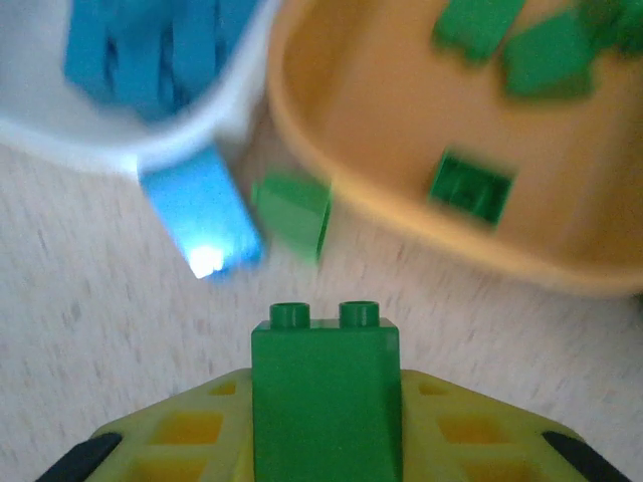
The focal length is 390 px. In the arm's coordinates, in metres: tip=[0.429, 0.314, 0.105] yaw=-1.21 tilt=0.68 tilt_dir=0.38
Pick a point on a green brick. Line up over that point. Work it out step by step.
Green brick: at (323, 387)
Going straight down, the gripper lands at: (328, 391)
Offset right in the image: about 0.000 m
Offset up in the image: about 0.002 m
Image right, in the arm's axes = (cos(yaw), sin(yaw)) = (cos(-1.21), sin(-1.21)) = (0.353, -0.936)
Image up, in the arm's axes = (-sin(yaw), cos(yaw)) = (0.936, 0.353)
Move = offset right * image right + offset up * image up = 0.000 * (0.353, -0.936) + 0.002 * (0.936, 0.353) = (0.002, 0.001) m
Goal = tip + move = (0.429, 0.314) + (0.002, 0.001) = (0.431, 0.315) m
Length of the move = sqrt(0.002^2 + 0.001^2) = 0.002 m
Lined up to begin with (within 0.02 m)? 0.002 < 0.02, so yes
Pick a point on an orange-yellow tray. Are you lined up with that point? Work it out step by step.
Orange-yellow tray: at (402, 131)
Going straight down, the gripper lands at: (328, 391)
Offset right in the image: about 0.037 m
Offset up in the image: about 0.111 m
Image right, in the arm's axes = (cos(yaw), sin(yaw)) = (cos(-1.21), sin(-1.21)) = (0.353, -0.936)
Image up, in the arm's axes = (-sin(yaw), cos(yaw)) = (0.936, 0.353)
Move = offset right * image right + offset up * image up = 0.037 * (0.353, -0.936) + 0.111 * (0.936, 0.353) = (0.117, 0.005) m
Goal = tip + move = (0.429, 0.314) + (0.117, 0.005) = (0.546, 0.319) m
Length of the move = sqrt(0.117^2 + 0.005^2) = 0.117 m
Lined up (within 0.02 m)? 0.117 >= 0.02, so no
